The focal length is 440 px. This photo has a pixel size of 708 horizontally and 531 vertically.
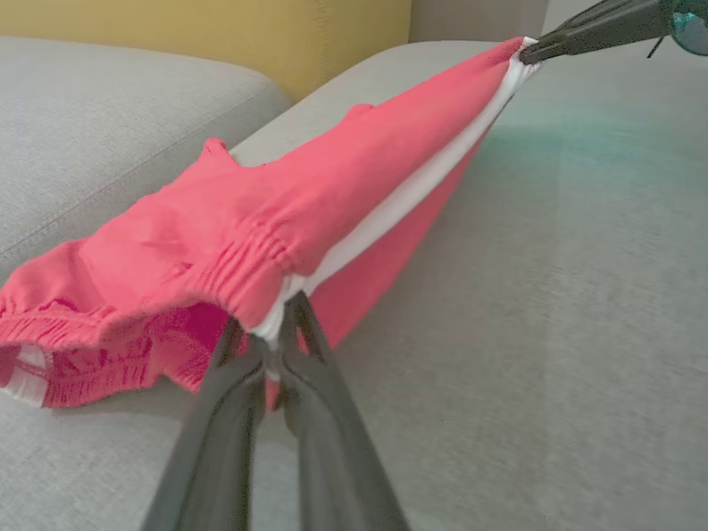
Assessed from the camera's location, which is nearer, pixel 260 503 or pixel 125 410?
pixel 260 503

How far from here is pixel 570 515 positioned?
0.17 meters

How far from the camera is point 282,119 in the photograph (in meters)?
0.46

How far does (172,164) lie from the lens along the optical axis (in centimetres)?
48.4

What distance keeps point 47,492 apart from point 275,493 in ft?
0.31

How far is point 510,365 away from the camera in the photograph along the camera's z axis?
20.7 centimetres

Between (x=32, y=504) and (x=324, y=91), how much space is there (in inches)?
18.95

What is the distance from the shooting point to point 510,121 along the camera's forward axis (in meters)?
0.38

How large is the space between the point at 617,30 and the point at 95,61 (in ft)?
2.32

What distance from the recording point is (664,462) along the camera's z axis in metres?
0.18

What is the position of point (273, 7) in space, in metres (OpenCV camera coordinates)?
(-0.116, -0.379, 0.623)

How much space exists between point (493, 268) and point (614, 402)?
8.3cm

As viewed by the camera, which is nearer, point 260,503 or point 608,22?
point 260,503

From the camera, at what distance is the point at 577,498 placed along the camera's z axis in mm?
170

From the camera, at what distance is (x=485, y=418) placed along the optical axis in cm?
18.8

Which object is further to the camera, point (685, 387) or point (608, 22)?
point (608, 22)

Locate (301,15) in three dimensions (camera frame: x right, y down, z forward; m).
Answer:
(-0.075, -0.361, 0.621)
